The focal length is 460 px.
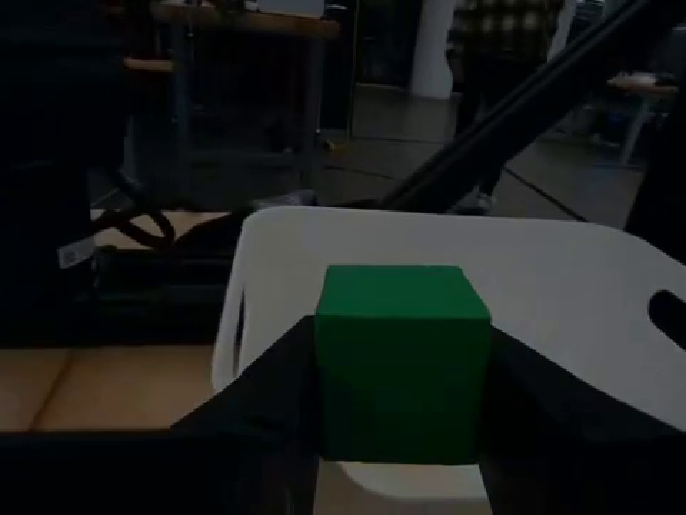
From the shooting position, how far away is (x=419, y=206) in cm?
23.7

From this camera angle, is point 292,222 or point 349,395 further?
point 292,222

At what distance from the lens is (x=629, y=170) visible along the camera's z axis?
12.759ft

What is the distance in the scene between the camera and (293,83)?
231.1 cm

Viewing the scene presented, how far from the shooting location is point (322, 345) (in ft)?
0.271

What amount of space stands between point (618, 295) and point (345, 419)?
18.2cm

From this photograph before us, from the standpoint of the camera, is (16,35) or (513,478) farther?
(16,35)

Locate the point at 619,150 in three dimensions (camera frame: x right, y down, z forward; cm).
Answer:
(263.8, -101.6, 431.8)

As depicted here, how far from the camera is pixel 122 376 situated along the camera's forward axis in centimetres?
22.8

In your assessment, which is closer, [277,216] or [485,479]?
[485,479]

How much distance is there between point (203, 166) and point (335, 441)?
254.9 centimetres

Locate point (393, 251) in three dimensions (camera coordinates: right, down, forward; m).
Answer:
(0.024, -0.003, 0.223)

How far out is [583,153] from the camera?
14.128 feet

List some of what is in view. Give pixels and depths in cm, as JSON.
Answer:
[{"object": "green cube", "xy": [405, 358], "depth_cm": 8.3}]

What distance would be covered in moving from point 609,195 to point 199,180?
2766 millimetres

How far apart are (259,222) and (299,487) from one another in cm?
15.6

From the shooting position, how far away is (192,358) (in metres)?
0.244

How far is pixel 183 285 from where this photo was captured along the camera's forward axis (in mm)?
271
